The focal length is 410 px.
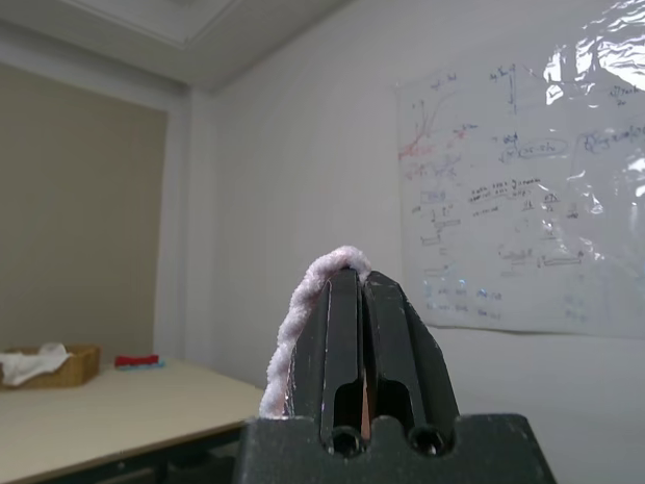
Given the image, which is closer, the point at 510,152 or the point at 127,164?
the point at 510,152

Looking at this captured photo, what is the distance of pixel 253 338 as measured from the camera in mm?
2139

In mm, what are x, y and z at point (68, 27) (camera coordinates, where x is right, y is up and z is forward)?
(-1190, 1003, 1885)

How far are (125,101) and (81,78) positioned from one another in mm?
227

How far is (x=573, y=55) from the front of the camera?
1.151 m

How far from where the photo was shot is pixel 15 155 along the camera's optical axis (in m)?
1.856

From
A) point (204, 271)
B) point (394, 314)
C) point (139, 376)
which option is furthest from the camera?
point (204, 271)

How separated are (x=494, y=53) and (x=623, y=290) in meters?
0.798

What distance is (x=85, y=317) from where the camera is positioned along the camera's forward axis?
201.3cm

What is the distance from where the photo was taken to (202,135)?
2.483 meters

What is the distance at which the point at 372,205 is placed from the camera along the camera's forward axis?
1624 mm

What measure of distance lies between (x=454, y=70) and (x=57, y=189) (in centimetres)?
185.7

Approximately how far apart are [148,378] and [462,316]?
130.9 cm

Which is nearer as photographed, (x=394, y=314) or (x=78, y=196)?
(x=394, y=314)

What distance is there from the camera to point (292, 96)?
6.528 feet

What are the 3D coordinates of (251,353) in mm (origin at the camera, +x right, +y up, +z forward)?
(-377, -588, 2150)

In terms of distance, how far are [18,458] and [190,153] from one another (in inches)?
72.12

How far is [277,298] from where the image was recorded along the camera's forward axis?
202.0 cm

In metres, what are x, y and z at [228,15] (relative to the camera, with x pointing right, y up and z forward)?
(-0.428, 1.029, 1.849)

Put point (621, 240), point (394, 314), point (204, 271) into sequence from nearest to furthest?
point (394, 314) → point (621, 240) → point (204, 271)

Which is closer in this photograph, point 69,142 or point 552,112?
point 552,112

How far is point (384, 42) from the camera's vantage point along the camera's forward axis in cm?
161.6

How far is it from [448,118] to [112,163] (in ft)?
5.657
